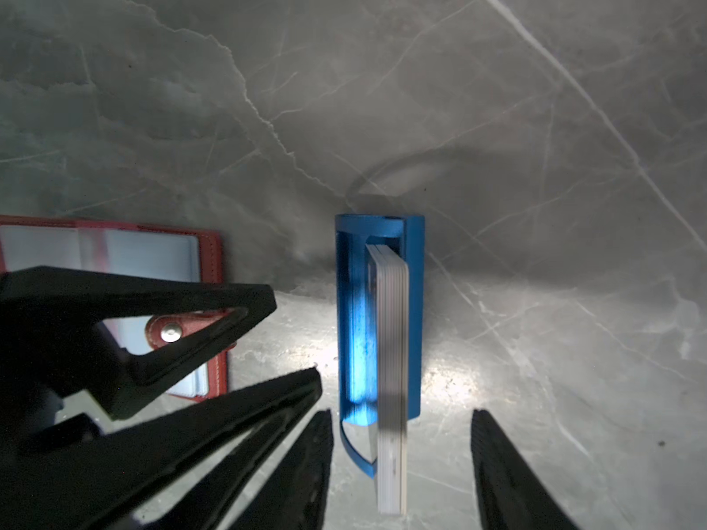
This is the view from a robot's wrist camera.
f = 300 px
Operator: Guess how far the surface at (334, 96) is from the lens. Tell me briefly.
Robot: 14.8 centimeters or so.
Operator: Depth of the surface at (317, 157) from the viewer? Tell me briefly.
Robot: Close to 15.8 centimeters.
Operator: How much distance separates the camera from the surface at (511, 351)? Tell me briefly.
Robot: Looks like 14.1 centimeters.
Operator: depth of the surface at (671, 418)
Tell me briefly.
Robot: Roughly 12.0 centimeters from the viewpoint.
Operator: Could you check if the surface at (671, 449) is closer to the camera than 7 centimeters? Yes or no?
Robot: No.
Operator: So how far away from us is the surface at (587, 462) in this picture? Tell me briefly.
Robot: About 13.8 centimeters from the camera.
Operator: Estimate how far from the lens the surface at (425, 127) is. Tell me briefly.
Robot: 13.5 centimeters, roughly.
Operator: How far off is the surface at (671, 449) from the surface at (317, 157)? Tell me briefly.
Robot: That's roughly 22.1 centimeters.
